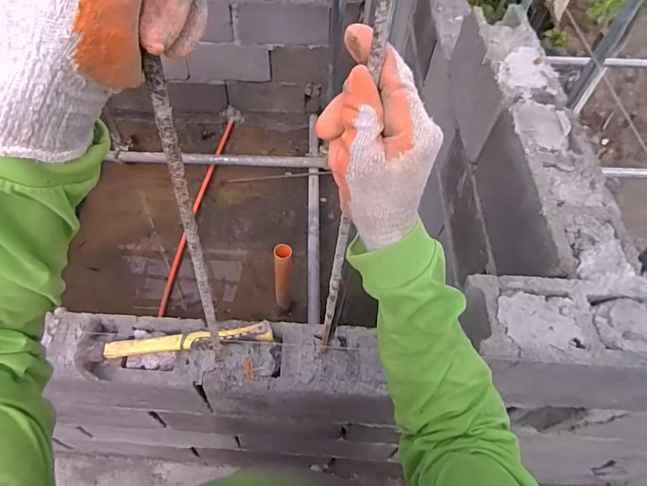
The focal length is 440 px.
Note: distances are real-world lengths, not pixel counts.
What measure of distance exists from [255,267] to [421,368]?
144.8 centimetres

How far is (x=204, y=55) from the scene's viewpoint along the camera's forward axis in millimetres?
1964

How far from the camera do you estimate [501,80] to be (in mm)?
901

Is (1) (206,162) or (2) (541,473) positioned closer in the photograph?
(2) (541,473)

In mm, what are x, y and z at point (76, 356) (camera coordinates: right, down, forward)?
(-418, 192, 703)

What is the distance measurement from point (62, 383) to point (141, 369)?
0.14 metres

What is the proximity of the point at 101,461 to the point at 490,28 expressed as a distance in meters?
1.60

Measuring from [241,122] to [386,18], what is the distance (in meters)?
2.11

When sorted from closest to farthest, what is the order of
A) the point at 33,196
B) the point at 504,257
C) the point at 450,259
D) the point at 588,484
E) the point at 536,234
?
the point at 33,196 < the point at 536,234 < the point at 504,257 < the point at 450,259 < the point at 588,484

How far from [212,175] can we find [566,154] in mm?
1568

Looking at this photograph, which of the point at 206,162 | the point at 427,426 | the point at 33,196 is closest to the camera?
the point at 33,196

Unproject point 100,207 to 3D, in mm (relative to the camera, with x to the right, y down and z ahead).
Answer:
(-1040, -166, 1944)

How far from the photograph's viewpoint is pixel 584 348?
58.4 cm

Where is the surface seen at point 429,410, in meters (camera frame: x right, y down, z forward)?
(0.093, 0.149, 0.398)

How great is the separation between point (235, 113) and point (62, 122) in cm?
213.5

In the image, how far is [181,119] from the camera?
2.21 meters

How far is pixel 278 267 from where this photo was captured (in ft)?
4.83

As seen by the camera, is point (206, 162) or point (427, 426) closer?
point (427, 426)

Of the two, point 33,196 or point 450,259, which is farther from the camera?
point 450,259

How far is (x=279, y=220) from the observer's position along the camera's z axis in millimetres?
1962

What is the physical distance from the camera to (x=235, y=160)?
2.01m

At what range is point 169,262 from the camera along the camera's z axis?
182.3 centimetres

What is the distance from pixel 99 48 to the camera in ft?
0.58
